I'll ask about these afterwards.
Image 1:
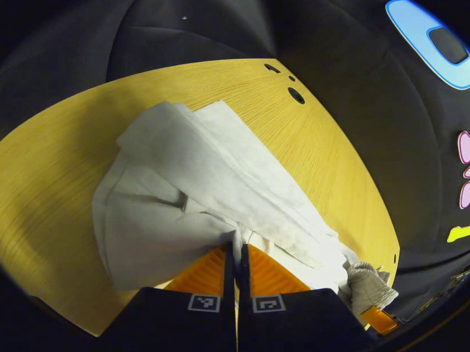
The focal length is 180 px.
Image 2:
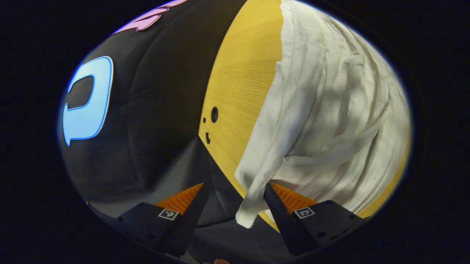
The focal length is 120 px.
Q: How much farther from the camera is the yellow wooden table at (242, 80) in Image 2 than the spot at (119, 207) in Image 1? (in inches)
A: 6.4 inches
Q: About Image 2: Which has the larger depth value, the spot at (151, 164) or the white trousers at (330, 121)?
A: The spot at (151, 164)
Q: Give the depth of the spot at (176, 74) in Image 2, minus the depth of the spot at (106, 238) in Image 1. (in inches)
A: 9.5 inches
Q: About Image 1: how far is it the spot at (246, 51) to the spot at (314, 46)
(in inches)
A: 7.6 inches
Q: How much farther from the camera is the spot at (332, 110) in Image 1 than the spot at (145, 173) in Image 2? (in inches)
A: 3.5 inches
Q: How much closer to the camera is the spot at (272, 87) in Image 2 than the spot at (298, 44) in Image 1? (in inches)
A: 5.5 inches
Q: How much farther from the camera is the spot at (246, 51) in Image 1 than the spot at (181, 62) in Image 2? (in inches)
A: 2.9 inches
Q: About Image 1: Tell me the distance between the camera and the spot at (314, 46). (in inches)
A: 12.0 inches
